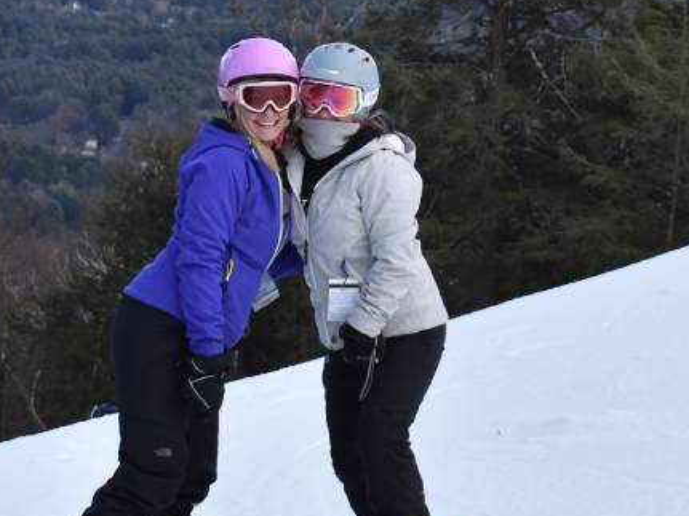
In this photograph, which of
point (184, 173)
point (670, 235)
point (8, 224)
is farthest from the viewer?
point (8, 224)

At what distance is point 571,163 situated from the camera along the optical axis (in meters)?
24.9

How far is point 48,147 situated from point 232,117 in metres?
57.3

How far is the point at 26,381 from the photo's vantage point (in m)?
31.4

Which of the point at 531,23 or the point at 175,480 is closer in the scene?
the point at 175,480

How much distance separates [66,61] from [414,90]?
51801 mm

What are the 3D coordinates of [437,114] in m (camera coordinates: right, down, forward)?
(1.54, -2.38, 25.52)

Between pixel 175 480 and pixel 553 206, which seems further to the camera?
pixel 553 206

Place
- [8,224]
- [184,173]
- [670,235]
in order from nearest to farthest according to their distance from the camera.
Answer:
[184,173]
[670,235]
[8,224]

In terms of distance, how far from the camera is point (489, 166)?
83.9 ft

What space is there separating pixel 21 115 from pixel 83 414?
1725 inches

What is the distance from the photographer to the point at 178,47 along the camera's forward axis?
70329mm

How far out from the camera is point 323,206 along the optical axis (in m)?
4.45

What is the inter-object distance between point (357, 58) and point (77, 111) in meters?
64.0

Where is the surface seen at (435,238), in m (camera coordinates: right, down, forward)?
(1.44, -0.30, 24.35)

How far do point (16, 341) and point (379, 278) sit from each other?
90.4 ft

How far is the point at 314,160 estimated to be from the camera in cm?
451

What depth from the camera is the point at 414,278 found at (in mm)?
4421

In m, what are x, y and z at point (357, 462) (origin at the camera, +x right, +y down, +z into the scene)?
(0.04, 0.63, 4.75)

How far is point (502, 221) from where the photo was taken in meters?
26.0

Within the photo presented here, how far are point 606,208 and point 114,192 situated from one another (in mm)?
8369

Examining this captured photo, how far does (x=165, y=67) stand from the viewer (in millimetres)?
67026

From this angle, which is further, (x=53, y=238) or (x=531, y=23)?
(x=53, y=238)
